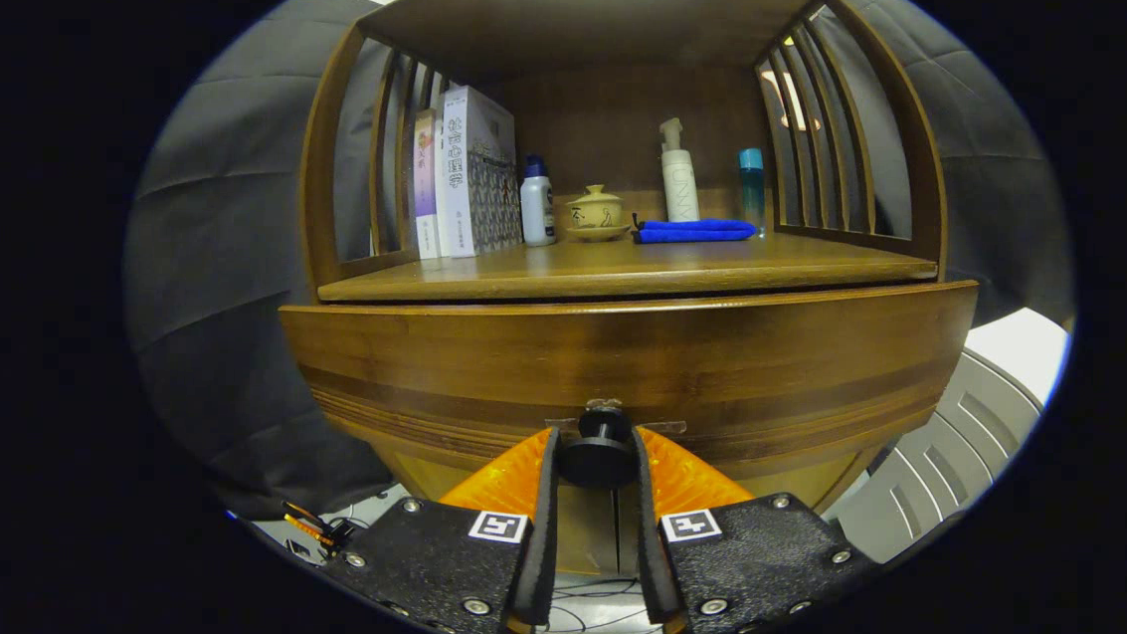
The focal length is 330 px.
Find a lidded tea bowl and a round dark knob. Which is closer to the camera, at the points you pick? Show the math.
Lidded tea bowl: at (596, 212), depth ≈ 39.4 cm
Round dark knob: at (599, 455), depth ≈ 12.6 cm
Comparison: 12.6 < 39.4
Closer: round dark knob
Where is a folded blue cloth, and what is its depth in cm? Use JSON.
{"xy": [695, 230], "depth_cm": 34.8}
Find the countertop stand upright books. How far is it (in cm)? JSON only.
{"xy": [465, 172], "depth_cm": 32.4}
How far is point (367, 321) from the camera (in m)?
0.181
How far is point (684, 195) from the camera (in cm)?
41.4
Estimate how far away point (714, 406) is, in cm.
16.2
